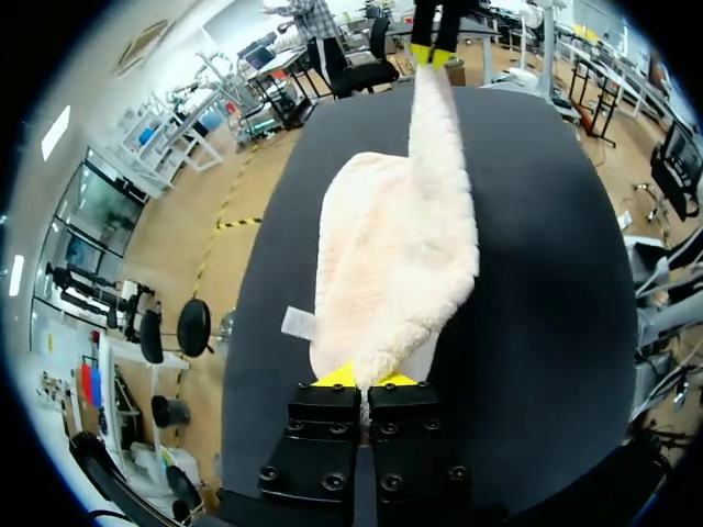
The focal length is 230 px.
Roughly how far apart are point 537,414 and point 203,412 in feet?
5.79

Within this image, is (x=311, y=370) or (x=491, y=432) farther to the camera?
(x=311, y=370)

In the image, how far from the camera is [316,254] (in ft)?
1.15

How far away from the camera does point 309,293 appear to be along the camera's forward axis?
0.33m

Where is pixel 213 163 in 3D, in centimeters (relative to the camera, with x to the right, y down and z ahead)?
(-171.1, -126.5, 209.1)

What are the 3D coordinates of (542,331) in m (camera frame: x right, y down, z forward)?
(0.224, 0.073, 0.218)

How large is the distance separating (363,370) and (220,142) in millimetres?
3511

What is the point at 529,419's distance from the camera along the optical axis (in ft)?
0.60

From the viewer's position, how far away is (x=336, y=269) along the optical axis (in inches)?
11.77

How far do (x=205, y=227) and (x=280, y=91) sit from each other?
1449mm

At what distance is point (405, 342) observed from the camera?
0.10 m

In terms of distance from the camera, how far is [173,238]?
1912mm

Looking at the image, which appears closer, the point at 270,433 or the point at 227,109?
the point at 270,433

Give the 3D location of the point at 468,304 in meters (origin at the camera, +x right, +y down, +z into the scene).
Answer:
(0.130, 0.040, 0.259)

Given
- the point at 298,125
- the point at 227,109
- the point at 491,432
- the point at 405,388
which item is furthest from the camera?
the point at 227,109

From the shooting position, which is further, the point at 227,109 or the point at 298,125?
the point at 227,109

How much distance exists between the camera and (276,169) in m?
1.66

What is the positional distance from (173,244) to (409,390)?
2.72m

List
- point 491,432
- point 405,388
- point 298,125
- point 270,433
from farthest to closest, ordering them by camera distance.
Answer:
point 298,125 → point 270,433 → point 491,432 → point 405,388

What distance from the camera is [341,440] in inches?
2.38

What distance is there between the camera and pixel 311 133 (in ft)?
1.61

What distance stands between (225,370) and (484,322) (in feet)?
1.31

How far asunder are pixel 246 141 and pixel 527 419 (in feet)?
9.28
